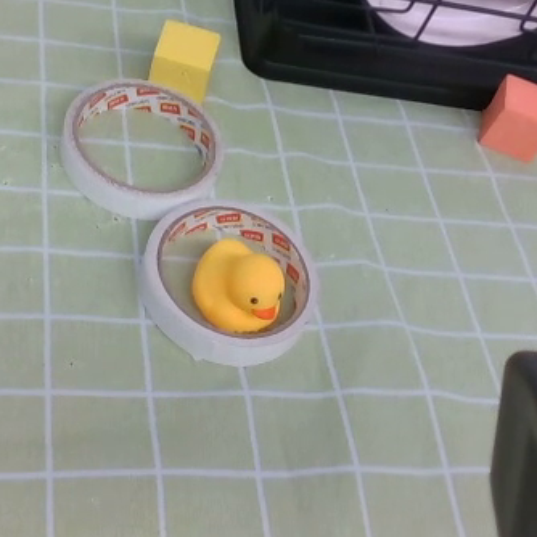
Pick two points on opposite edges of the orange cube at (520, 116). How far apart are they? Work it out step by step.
Actual size ≈ 4.8 cm
Edge pixels: (506, 153), (534, 84)
Size in the image = √((534 - 506)² + (153 - 84)²) = 74 px
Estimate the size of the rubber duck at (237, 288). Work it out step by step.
Actual size ≈ 4.8 cm
Edge pixels: (197, 268), (278, 310)
Size in the image = √((278 - 197)² + (310 - 268)²) = 91 px
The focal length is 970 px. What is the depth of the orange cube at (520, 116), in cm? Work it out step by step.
Distance from the camera = focal length × actual size / size in the image = 970 × 4.8 / 74 = 62.9 cm
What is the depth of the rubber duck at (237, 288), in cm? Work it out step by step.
Distance from the camera = focal length × actual size / size in the image = 970 × 4.8 / 91 = 51.2 cm
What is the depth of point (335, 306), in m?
0.525
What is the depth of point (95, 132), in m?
0.567
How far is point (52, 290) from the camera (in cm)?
48.9
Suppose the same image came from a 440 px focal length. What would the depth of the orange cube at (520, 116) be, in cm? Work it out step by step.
Distance from the camera = focal length × actual size / size in the image = 440 × 4.8 / 74 = 28.5 cm
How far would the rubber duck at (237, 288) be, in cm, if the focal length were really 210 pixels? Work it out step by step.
Distance from the camera = focal length × actual size / size in the image = 210 × 4.8 / 91 = 11.1 cm
